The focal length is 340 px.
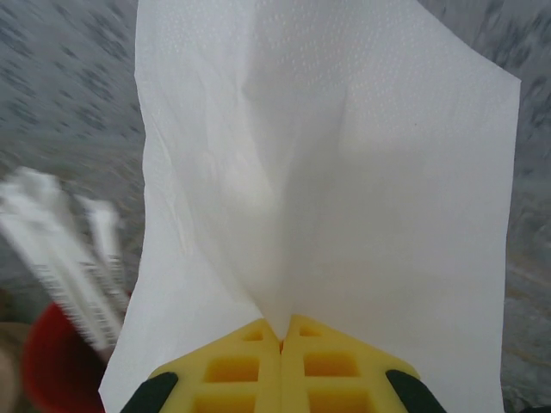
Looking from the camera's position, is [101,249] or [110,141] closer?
[101,249]

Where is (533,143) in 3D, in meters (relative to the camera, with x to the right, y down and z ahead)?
(0.257, -0.064, 0.334)

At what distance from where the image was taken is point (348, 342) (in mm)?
74

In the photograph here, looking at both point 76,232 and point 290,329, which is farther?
point 76,232

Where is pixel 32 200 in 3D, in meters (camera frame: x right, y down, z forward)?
(-0.146, -0.004, 0.199)

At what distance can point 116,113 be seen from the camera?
0.432 m

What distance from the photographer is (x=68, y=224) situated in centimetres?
20.4

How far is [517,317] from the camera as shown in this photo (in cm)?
31.4

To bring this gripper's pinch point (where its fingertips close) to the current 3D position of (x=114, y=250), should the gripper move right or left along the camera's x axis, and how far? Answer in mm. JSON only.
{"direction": "left", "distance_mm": 107}

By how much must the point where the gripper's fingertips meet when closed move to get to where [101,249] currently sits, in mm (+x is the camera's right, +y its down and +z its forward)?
(-113, -8, 120)

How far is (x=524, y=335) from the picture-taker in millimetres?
307

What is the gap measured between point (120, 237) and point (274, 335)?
0.383 m

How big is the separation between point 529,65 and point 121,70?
375mm

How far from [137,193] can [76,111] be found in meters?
0.141

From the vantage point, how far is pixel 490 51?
25.4 centimetres

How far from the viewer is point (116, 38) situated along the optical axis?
315 mm

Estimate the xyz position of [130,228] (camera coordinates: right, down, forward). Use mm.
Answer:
(-181, 27, 415)

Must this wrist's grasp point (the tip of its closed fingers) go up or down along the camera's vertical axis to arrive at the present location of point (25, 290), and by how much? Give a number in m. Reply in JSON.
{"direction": "down", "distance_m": 0.065}

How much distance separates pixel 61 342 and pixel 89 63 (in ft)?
0.910

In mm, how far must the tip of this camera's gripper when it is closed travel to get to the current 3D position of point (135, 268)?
344

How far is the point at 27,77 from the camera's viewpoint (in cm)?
40.0

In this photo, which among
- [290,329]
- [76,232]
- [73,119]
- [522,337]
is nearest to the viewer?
[290,329]

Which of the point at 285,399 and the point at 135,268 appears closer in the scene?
the point at 285,399

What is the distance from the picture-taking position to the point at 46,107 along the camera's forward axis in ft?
1.487

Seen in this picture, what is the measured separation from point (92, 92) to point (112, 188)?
122mm

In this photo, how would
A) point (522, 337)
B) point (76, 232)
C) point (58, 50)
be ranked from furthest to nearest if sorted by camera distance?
1. point (58, 50)
2. point (522, 337)
3. point (76, 232)

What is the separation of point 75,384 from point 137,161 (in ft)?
0.919
